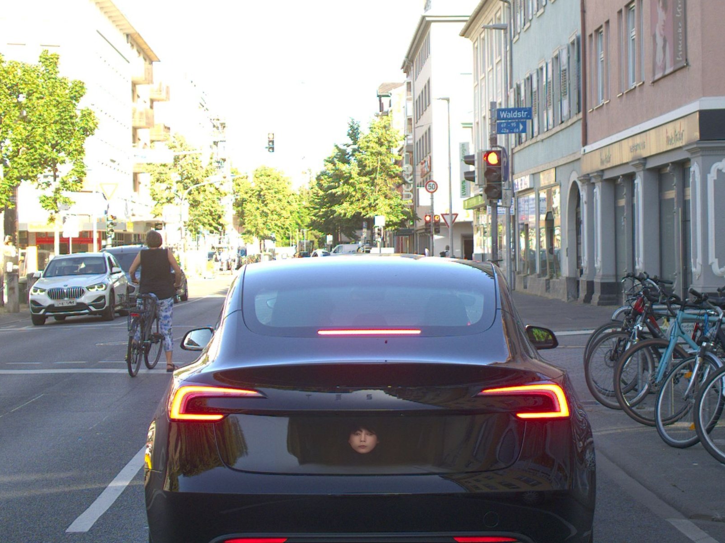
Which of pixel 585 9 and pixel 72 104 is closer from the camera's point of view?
pixel 585 9

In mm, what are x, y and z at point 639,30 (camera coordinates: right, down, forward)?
(6125, -5297, 34326)

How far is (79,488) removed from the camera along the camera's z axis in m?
9.80

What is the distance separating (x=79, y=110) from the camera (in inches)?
2037

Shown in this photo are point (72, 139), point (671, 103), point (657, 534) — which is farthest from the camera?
point (72, 139)

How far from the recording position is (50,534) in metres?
8.27

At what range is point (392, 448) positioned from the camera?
5766 millimetres

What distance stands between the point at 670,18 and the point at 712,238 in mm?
5565

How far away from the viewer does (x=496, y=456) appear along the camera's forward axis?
5.82 m

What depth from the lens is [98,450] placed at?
1164 centimetres

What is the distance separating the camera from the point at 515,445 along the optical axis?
18.6ft

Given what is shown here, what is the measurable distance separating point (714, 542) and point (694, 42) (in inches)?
865

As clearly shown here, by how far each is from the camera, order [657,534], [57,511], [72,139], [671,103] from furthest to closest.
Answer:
[72,139] → [671,103] → [57,511] → [657,534]

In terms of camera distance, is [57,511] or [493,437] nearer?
[493,437]

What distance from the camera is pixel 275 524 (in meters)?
5.71

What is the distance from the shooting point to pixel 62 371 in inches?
756

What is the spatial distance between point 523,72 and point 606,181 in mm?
18091

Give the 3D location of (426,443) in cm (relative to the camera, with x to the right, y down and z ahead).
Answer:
(24, 63, 575)

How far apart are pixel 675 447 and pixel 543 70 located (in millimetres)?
39748

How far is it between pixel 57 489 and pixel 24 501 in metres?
0.35

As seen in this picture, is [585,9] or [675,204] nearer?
[675,204]

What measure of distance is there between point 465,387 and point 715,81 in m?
22.5

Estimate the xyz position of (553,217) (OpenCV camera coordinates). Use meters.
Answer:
(6.01, -1.67, 48.70)
